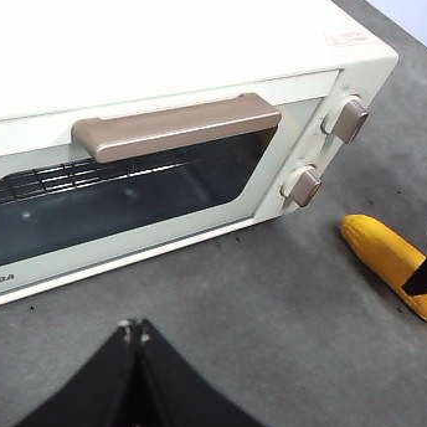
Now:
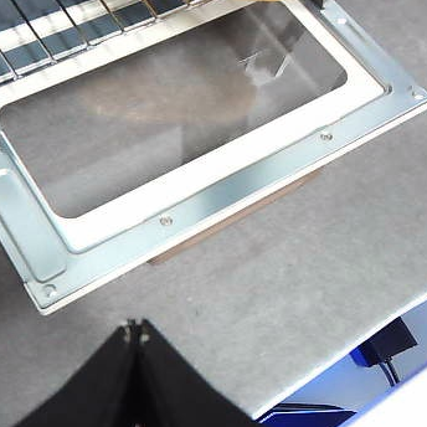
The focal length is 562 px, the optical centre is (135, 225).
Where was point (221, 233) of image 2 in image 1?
out of view
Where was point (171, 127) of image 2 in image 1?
hidden
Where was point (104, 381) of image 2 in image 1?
on the gripper
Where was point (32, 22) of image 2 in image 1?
[45, 259]
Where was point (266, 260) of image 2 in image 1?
out of view
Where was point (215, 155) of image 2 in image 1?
hidden
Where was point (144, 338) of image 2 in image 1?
on the gripper
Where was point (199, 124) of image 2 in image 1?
hidden
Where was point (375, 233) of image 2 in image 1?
out of view
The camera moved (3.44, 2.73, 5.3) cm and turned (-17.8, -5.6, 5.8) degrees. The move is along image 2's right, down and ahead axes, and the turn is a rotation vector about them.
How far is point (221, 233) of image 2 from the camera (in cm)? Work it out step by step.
In image 1: out of view, so can't triangulate
Estimated depth ≈ 36.3 cm
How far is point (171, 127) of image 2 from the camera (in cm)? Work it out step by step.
In image 1: hidden, so can't triangulate
Estimated depth ≈ 39.4 cm
